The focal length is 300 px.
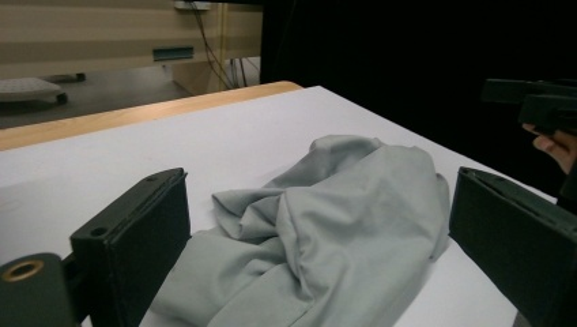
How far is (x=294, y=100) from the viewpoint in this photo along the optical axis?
2.013 feet

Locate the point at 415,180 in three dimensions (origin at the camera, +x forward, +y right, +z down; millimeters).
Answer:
(304, 131, 17)

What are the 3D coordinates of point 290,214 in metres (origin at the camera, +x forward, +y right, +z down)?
(0.241, 0.001, 0.041)

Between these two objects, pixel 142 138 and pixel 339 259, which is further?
pixel 142 138

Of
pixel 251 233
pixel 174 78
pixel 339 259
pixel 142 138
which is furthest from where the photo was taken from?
pixel 174 78

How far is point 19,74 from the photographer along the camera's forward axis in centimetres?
116.1

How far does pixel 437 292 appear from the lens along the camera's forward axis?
0.277 metres

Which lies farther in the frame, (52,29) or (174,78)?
(174,78)

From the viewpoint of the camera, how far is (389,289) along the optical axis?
0.764ft

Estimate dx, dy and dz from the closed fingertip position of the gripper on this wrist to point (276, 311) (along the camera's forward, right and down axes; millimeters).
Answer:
(94, -18, 97)

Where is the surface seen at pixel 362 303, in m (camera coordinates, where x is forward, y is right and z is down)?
(0.222, 0.056, 0.105)

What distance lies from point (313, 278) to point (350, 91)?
1114 millimetres

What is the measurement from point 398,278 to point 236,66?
6.088 ft

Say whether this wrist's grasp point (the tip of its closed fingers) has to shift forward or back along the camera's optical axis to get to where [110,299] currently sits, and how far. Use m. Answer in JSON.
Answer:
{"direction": "back", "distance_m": 0.052}

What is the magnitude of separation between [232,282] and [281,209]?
0.225ft

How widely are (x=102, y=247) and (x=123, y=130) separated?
16.65 inches

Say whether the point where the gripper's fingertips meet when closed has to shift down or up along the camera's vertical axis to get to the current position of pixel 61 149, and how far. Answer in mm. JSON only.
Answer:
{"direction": "up", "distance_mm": 26}

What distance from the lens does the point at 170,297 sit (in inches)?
8.64

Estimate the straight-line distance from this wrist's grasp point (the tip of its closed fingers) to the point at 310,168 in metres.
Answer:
0.204

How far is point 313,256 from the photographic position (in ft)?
0.750

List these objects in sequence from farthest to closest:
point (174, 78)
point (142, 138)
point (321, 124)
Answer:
point (174, 78) > point (321, 124) > point (142, 138)

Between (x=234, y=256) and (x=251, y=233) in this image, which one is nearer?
(x=234, y=256)

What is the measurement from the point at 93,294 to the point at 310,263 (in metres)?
0.181

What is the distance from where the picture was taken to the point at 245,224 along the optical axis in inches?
11.16

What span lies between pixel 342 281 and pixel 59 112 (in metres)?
1.830

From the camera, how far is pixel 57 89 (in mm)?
1572

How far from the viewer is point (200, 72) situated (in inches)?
71.42
